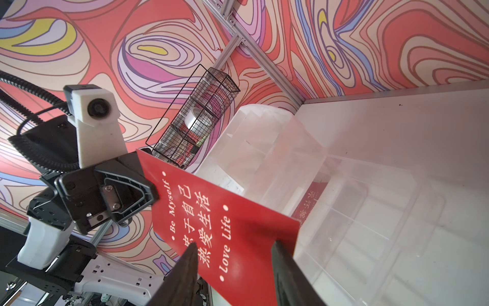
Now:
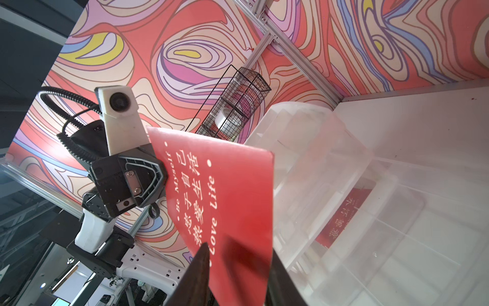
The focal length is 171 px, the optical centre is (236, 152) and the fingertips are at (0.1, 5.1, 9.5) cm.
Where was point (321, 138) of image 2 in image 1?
[284, 138]
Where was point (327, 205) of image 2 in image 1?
[291, 199]
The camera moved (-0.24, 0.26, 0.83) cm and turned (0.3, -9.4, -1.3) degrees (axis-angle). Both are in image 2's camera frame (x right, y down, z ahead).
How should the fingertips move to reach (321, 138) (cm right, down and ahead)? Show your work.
In image 1: (284, 138)
Lens distortion: small
With the camera's turn undone = (284, 138) rotated by (-0.3, 9.4, 1.3) degrees = (316, 140)
Disparity in x = 316 - 321 = -5 px, too small to triangulate
Depth ~ 23.4 cm
Right of the camera = (x - centre x) * depth / focal length = (321 - 236) * 23.4 / 171 = 11.6 cm
Down from the camera = (y - centre y) * depth / focal length = (138 - 152) * 23.4 / 171 = -1.9 cm
From the fingertips = (right, down, depth) - fingertips = (11.6, -1.9, 23.4) - (0.1, 5.1, 9.5) = (11.5, -7.0, 13.9) cm
If I closed now, would that point be between the fingertips? no
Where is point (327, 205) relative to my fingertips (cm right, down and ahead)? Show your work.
In image 1: (291, 199)
Lens distortion: small
With the camera's turn undone = (291, 199) rotated by (-0.3, 9.4, 1.3) degrees = (323, 205)
Disparity in x = 323 - 327 = -4 px, too small to triangulate
Depth ~ 25.5 cm
Right of the camera ~ 13.7 cm
Down from the camera ~ 7.4 cm
From the fingertips = (right, down, depth) - fingertips = (13.7, 7.4, 25.5) - (0.1, 5.1, 9.5) = (13.6, 2.3, 16.0) cm
If I closed now, would that point be between the fingertips? no
